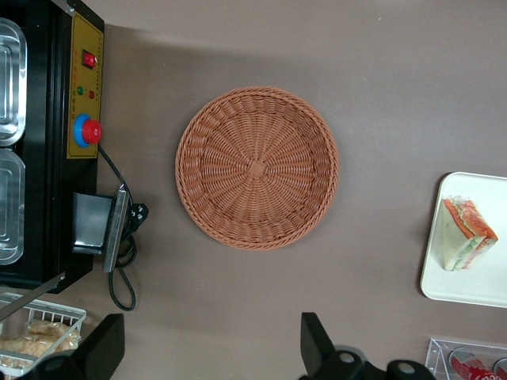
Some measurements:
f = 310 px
Question: what is distance of the basket at column 257, row 164 to the camera
(A) 23.0 inches
(B) 55.2 inches
(C) 35.6 inches
Answer: (A) 23.0 inches

Question: Planning a pinch grasp on the basket at column 257, row 164: how wide is it?
(A) 7.9 inches
(B) 3.8 inches
(C) 5.5 inches
(D) 11.5 inches
Answer: (D) 11.5 inches

